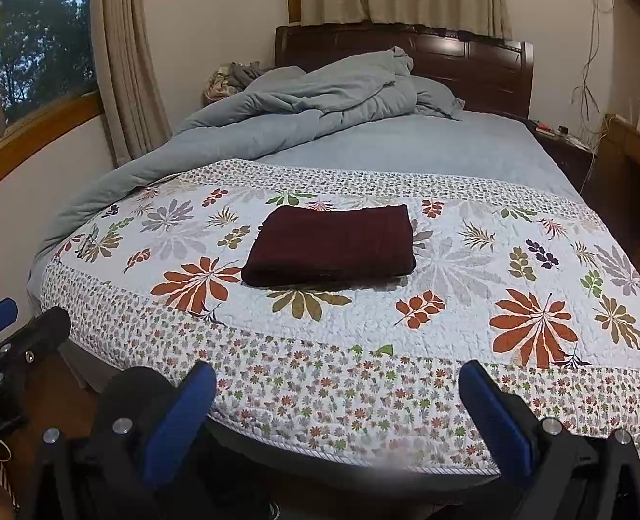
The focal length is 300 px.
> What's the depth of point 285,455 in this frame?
13.3 inches from the camera.
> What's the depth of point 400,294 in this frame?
18.4 inches from the camera.
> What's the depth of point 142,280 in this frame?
21.3 inches from the camera.
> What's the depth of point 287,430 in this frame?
13.0 inches from the camera.
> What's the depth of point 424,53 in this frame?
59.2 inches from the camera.
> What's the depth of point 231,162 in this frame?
37.7 inches from the camera.
